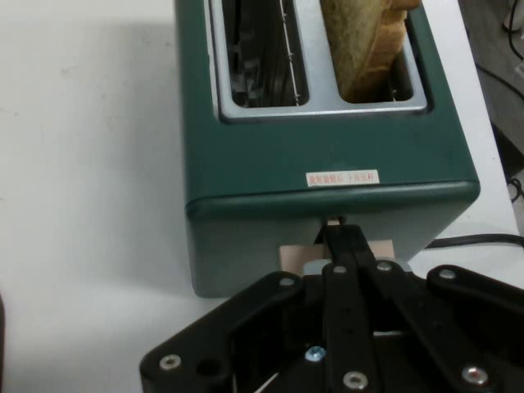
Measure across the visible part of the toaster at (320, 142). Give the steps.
Real size ≈ 12.0 cm
Edge pixels: (183, 149), (463, 135)
Size in the image = sqrt((463 - 183)^2 + (149 - 135)^2) = 280 px
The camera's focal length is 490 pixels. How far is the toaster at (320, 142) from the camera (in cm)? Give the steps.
Distance = focal length * real size / size in the image = 490 * 12.0 / 280 = 21.0 cm
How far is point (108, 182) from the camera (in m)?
0.36
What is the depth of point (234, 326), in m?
0.12
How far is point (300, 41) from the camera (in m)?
0.23
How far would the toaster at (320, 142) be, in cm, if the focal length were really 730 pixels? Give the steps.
Distance = focal length * real size / size in the image = 730 * 12.0 / 280 = 31.3 cm
